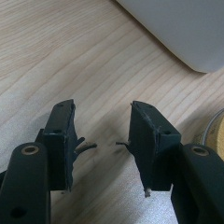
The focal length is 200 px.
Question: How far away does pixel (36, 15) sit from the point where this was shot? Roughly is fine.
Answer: Around 14 centimeters

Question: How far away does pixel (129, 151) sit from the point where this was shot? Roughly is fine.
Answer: Around 11 centimeters

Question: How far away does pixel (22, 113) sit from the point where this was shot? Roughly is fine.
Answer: Around 11 centimeters

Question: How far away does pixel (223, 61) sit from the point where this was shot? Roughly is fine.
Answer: Around 13 centimeters

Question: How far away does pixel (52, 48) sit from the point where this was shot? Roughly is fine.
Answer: Around 13 centimeters

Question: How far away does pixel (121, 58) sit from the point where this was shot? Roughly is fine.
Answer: Around 14 centimeters

